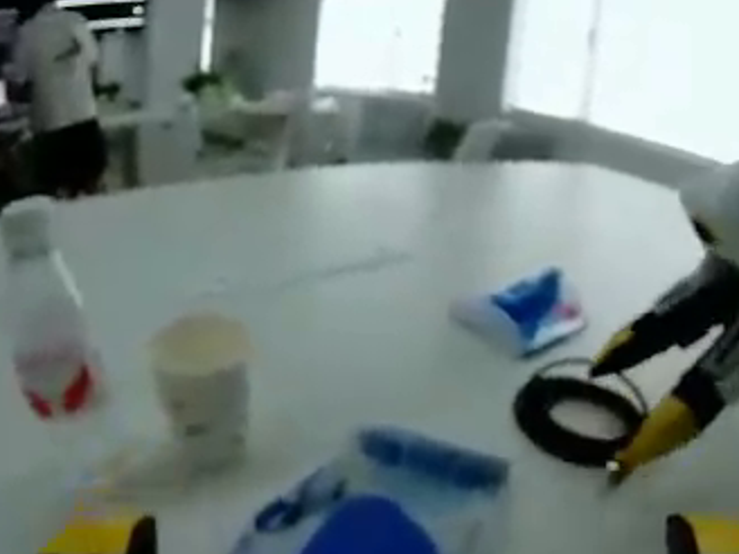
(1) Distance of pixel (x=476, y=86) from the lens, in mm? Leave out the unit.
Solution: 2921
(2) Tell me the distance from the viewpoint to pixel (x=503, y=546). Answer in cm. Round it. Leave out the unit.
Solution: 23
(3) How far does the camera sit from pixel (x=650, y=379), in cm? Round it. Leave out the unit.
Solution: 39
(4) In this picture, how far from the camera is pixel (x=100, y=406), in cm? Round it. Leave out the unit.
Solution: 23
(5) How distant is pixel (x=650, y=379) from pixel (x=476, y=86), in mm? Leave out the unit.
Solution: 2897
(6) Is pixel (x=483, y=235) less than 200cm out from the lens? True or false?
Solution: True.
